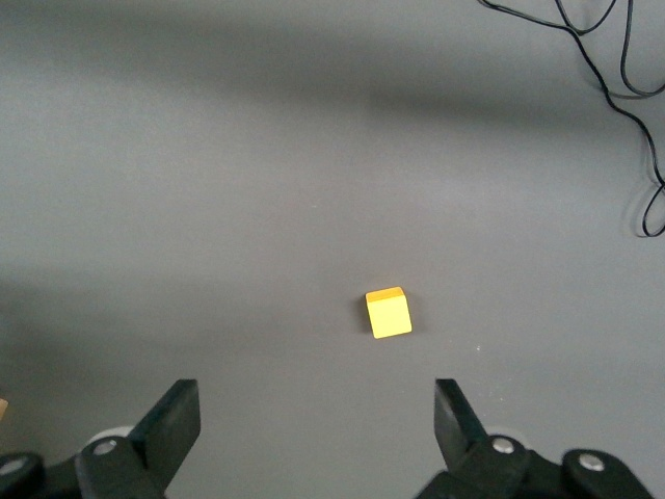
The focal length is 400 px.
### I need the width of the yellow block @ (387, 304). Measure in centimetres.
4.9 cm

